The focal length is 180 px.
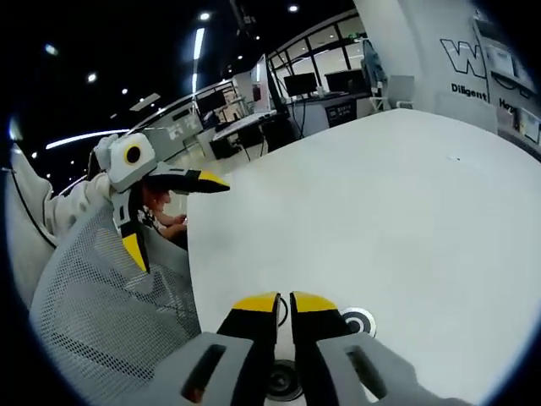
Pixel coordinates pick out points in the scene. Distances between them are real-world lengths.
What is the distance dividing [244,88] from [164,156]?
3.184 m

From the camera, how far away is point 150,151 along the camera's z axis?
199 millimetres

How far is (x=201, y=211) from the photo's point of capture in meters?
0.391

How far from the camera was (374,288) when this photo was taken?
0.495ft

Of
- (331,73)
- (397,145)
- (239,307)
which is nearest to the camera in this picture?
(239,307)

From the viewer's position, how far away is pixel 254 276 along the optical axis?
21.2 cm

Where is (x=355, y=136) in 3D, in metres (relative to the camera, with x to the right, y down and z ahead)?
(0.243, -0.226, 0.501)

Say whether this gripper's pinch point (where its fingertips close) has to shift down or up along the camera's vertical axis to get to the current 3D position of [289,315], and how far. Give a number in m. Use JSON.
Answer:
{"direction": "down", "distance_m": 0.047}

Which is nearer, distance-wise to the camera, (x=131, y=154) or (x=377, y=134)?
(x=131, y=154)

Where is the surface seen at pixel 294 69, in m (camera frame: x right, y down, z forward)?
(0.432, -3.767, 3.814)

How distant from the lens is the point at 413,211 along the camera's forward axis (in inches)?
8.15

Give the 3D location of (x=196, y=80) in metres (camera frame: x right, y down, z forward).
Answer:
(-2.395, -3.704, 3.840)

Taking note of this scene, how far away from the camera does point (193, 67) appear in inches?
118.78

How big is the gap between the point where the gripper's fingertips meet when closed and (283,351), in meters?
0.072

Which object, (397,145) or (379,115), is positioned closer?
(397,145)

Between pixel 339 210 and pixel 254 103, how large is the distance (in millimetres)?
786

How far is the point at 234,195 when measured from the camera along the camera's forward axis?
1.324 feet

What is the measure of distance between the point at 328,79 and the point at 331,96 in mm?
1446

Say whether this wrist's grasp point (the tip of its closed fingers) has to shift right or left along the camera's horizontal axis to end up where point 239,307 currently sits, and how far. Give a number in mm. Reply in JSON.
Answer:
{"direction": "left", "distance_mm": 24}

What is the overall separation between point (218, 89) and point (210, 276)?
20.042ft

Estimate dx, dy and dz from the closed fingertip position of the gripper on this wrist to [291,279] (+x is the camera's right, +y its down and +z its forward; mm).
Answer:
(10, 20, 68)

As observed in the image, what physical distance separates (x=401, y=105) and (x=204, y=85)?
5.427 m

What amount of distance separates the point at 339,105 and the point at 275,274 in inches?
88.74

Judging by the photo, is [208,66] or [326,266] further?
[208,66]

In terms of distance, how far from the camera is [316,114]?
199.2cm

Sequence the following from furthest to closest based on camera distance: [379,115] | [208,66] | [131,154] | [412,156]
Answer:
[208,66] > [379,115] > [412,156] > [131,154]

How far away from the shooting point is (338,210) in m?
0.262
